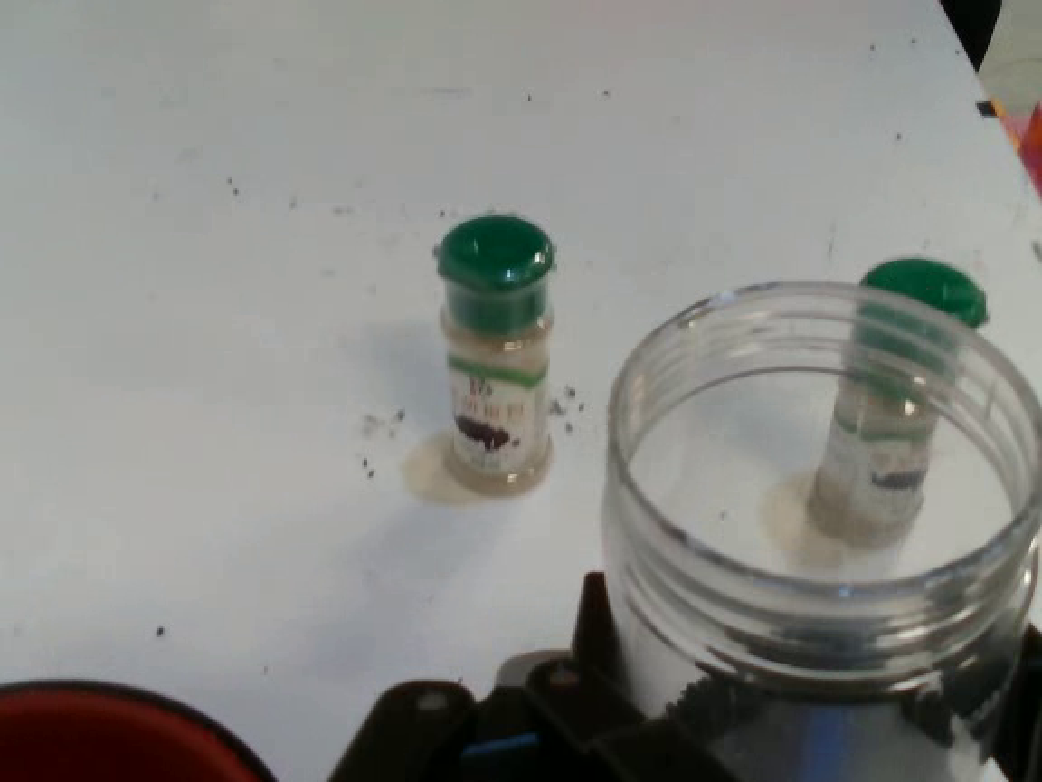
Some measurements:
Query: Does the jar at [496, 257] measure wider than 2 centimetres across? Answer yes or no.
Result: yes
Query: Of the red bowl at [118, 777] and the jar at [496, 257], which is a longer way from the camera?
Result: the jar
